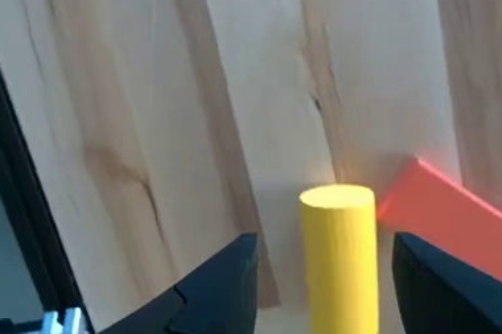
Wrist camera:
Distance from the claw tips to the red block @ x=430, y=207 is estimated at 8.3 cm.
